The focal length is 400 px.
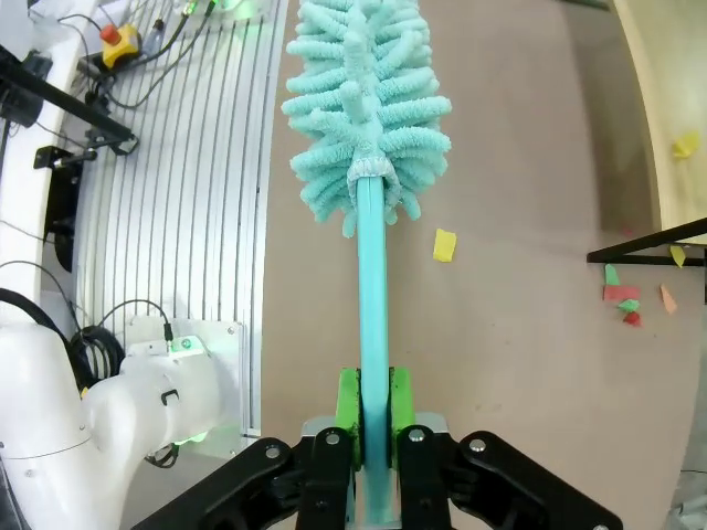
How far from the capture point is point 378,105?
0.13 meters

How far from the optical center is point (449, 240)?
0.45 metres

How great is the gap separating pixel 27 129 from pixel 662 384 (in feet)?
4.04

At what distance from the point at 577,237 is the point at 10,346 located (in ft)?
2.04

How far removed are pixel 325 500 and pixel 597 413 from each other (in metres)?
0.47

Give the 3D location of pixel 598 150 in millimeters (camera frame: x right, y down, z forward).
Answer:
(314, -157, 424)

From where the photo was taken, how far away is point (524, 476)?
88 millimetres

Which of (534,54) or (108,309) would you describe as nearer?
(534,54)

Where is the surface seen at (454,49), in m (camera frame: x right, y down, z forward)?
(0.136, -0.298, 0.459)

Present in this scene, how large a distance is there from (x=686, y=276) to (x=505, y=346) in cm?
28.1

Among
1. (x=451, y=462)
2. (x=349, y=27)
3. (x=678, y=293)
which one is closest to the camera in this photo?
(x=451, y=462)

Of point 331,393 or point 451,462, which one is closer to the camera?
point 451,462

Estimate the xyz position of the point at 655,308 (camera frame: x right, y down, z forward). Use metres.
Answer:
(0.387, 0.044, 0.402)

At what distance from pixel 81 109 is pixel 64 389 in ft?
1.27

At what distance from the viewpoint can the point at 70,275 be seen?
70.5cm

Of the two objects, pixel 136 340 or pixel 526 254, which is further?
pixel 136 340

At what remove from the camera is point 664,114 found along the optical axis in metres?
0.27

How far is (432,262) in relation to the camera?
451 millimetres

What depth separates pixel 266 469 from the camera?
3.69 inches

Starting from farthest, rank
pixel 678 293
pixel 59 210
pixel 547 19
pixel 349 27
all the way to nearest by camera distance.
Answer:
pixel 59 210 → pixel 547 19 → pixel 678 293 → pixel 349 27

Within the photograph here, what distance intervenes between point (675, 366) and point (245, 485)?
551 mm

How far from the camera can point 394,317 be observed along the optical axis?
45.5cm

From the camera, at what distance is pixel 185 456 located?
0.65 metres
